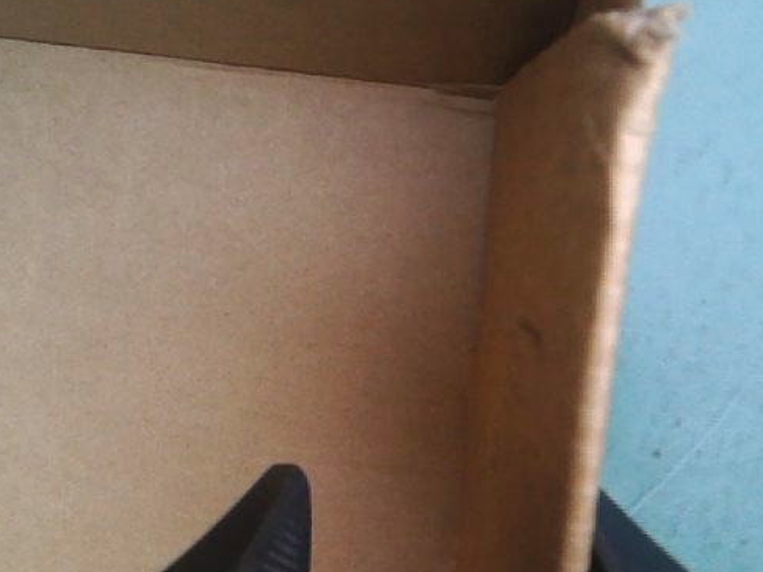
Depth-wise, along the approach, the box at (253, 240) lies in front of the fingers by 8 cm.
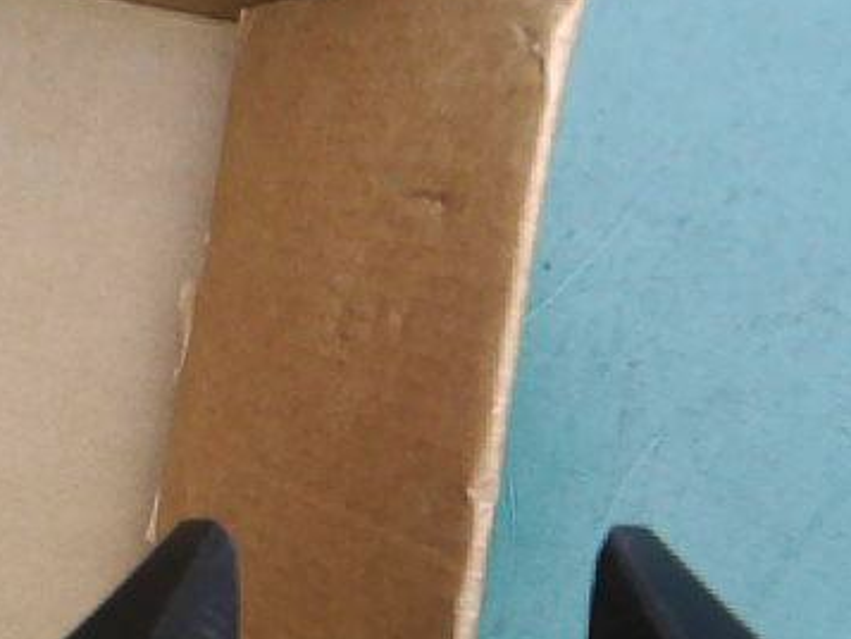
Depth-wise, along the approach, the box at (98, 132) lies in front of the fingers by 17 cm.
